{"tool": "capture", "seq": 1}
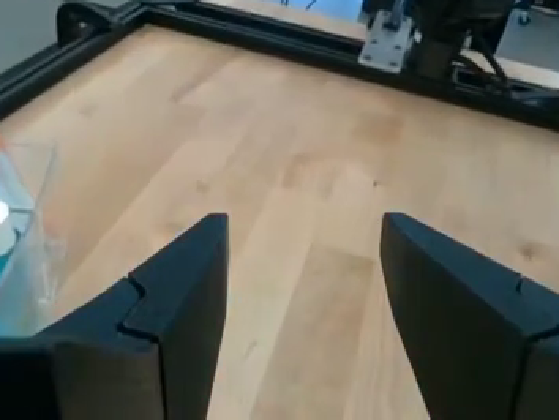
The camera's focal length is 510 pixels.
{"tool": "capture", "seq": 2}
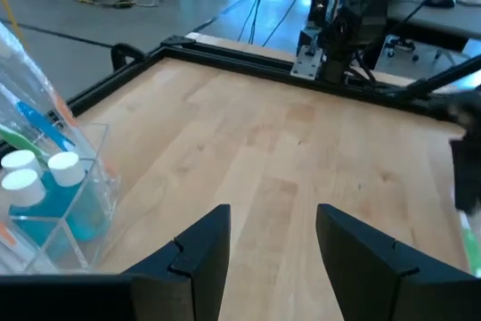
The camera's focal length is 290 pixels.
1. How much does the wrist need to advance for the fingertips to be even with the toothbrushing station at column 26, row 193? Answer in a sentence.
Projected onto the approach axis, the distance from the fingertips to the toothbrushing station at column 26, row 193 comes to 3.6 in.
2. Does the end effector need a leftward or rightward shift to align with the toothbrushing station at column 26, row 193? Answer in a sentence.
The toothbrushing station at column 26, row 193 lies to the gripper's left.
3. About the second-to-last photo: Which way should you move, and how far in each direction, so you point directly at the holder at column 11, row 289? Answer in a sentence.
The lateral and vertical move bringing the gripper in line with the holder at column 11, row 289 is 5.1 in left and 3.8 in down.
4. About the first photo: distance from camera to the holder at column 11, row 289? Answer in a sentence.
The z-distance from the camera to the holder at column 11, row 289 is 9.8 in.
